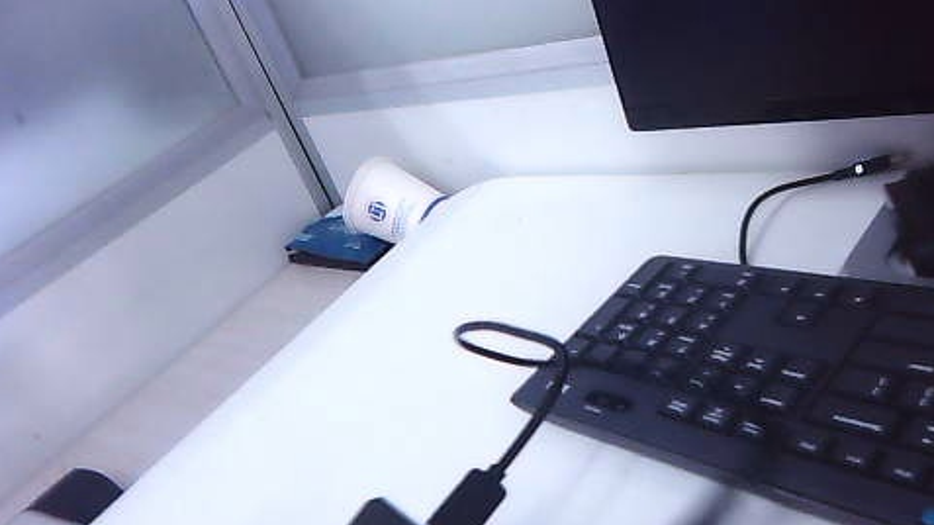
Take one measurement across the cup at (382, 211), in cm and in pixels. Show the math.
True span ≈ 6.6 cm
Edges: (368, 234), (407, 173)
Span in pixels = √((407 − 368)² + (234 − 173)²) = 72 px
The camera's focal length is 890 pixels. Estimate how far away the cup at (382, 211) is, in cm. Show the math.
Distance from the camera = focal length × true span / span in pixels = 890 × 6.6 / 72 = 81.6 cm
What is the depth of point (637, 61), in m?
0.516
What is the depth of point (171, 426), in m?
0.733
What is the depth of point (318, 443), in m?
0.541
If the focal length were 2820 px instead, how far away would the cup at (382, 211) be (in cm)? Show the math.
Distance from the camera = focal length × true span / span in pixels = 2820 × 6.6 / 72 = 258.5 cm
